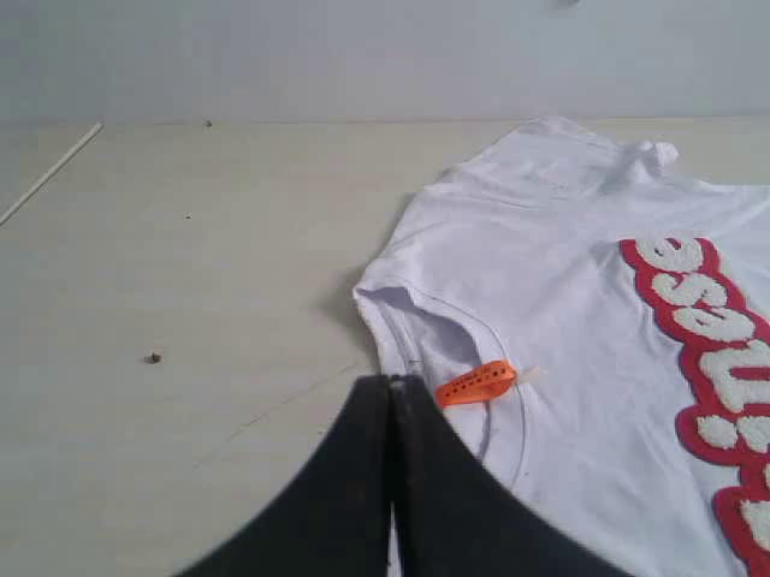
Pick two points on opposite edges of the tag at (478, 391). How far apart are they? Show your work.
Real size ≈ 1.8 cm
Edge pixels: (469, 372), (484, 402)
Size in pixels = √((484 - 469)² + (402 - 372)²) = 34 px
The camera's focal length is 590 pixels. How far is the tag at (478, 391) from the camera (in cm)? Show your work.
Distance from the camera = focal length · real size / size in pixels = 590 · 1.8 / 34 = 31.2 cm
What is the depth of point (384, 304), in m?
0.396
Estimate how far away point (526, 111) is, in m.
0.610
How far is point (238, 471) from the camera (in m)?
0.295
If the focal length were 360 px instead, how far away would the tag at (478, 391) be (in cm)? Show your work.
Distance from the camera = focal length · real size / size in pixels = 360 · 1.8 / 34 = 19.1 cm
